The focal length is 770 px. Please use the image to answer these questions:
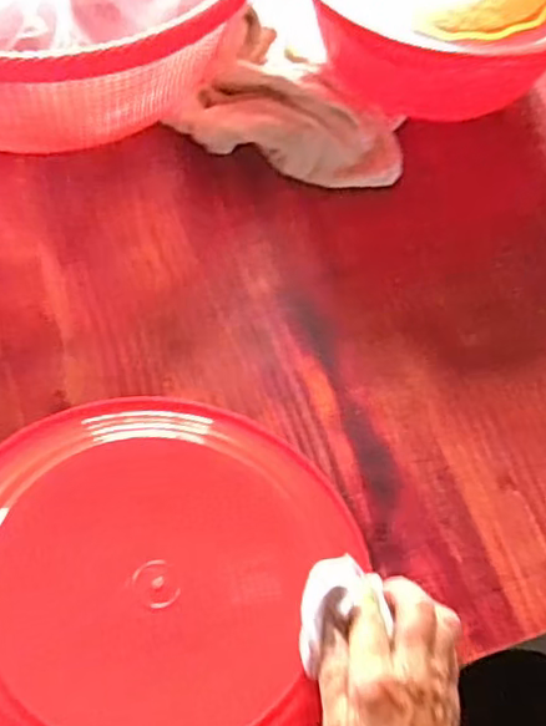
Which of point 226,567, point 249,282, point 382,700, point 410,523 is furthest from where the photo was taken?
point 249,282

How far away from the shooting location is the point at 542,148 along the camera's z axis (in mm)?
655

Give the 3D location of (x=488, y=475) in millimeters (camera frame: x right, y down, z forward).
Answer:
(143, 77, 508)

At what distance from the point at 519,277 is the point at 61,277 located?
1.094 ft

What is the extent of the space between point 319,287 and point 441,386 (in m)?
0.117

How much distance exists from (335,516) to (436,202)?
0.276 metres

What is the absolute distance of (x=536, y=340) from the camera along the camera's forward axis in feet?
1.844

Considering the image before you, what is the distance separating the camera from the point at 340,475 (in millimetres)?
504

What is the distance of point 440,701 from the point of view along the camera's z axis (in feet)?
1.254

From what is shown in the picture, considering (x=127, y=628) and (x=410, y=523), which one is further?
(x=410, y=523)

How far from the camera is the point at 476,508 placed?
49.6cm

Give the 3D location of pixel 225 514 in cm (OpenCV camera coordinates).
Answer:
(-2.8, 9.2, 45.0)

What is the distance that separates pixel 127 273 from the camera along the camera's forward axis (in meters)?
0.581

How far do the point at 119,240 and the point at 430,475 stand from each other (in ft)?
0.936

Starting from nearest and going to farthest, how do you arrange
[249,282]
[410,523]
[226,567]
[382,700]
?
1. [382,700]
2. [226,567]
3. [410,523]
4. [249,282]

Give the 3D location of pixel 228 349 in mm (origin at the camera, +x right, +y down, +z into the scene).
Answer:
(-31, -5, 550)

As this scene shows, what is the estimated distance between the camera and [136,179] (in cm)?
62.6

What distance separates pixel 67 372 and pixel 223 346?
10.8cm

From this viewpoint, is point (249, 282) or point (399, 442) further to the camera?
point (249, 282)

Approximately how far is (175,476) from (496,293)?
0.916 feet

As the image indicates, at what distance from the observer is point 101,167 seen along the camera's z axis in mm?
632

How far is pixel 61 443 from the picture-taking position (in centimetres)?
46.6
